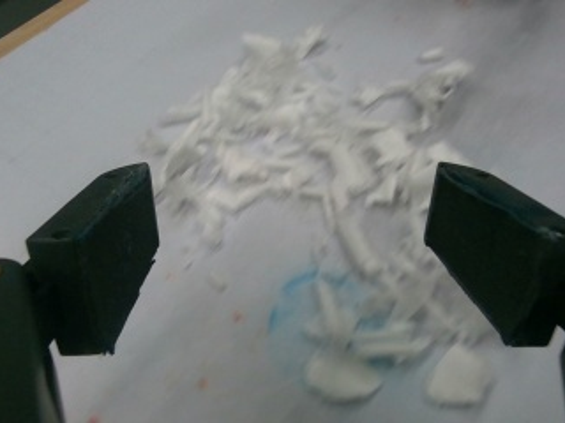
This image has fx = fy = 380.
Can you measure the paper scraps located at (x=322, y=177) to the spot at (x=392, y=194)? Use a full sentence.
The direct distance between the paper scraps located at (x=322, y=177) and the spot at (x=392, y=194) works out to 3.6cm.
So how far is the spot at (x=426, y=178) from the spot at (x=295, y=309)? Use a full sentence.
The straight-line distance between the spot at (x=426, y=178) and the spot at (x=295, y=309) is 9.1cm.
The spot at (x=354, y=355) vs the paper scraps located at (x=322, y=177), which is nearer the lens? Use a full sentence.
Between the spot at (x=354, y=355) and the paper scraps located at (x=322, y=177), the one more in the foreground is the spot at (x=354, y=355).
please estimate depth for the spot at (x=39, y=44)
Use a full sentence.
In this image, the depth of the spot at (x=39, y=44) is roughly 35.2cm.
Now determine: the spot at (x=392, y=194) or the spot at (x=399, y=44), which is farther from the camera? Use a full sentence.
Measured from the camera, the farther of the spot at (x=392, y=194) and the spot at (x=399, y=44) is the spot at (x=399, y=44).
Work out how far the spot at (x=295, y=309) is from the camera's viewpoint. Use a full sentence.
The depth of the spot at (x=295, y=309) is 16.2cm.
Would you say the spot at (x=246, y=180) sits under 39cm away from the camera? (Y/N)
Y
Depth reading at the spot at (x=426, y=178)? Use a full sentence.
Seen from the camera, the spot at (x=426, y=178) lies at a depth of 19.0cm.
